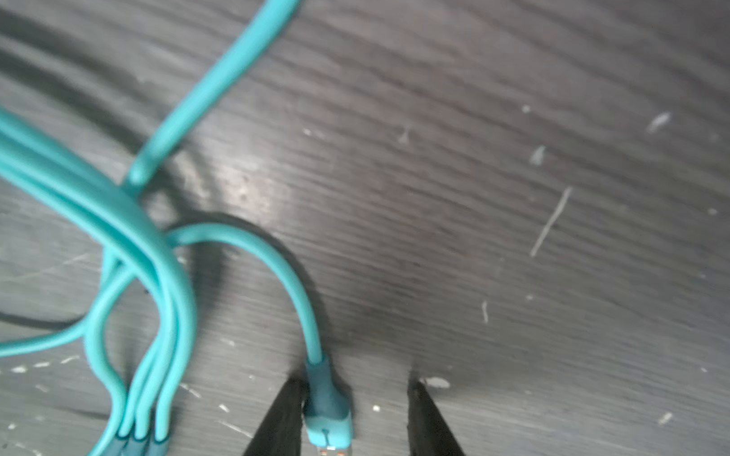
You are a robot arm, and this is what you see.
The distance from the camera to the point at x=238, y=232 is 6.6 centimetres.
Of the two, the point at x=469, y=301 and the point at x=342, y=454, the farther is the point at x=342, y=454.
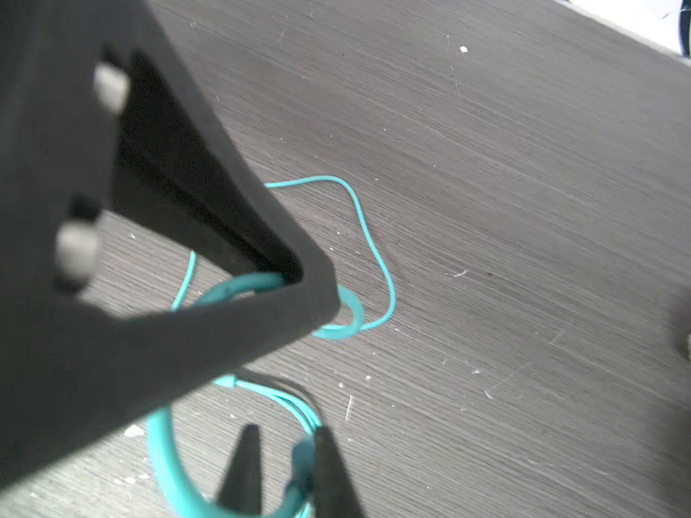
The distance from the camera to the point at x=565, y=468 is 29.7 centimetres.
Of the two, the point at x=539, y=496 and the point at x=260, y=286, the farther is the point at x=539, y=496.
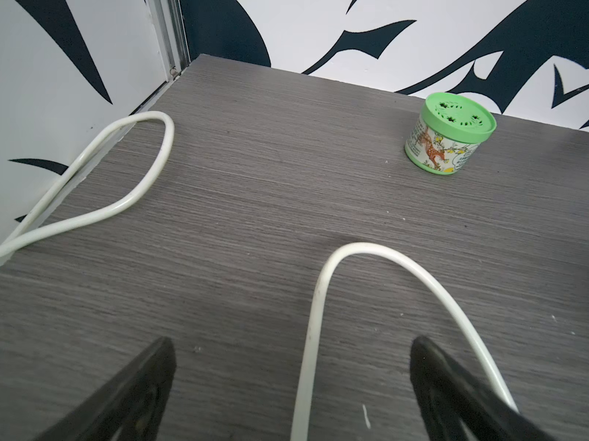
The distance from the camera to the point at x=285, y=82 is 35.0 centimetres.
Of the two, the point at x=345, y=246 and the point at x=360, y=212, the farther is the point at x=360, y=212.
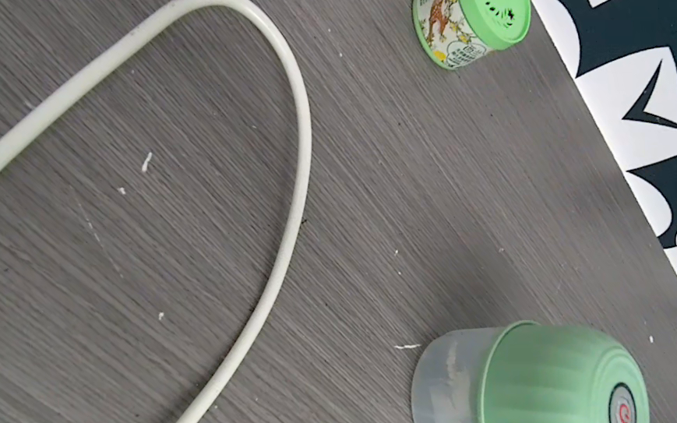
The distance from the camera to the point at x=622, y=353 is 26.5 centimetres.
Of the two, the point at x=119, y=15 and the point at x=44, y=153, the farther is the point at x=119, y=15.
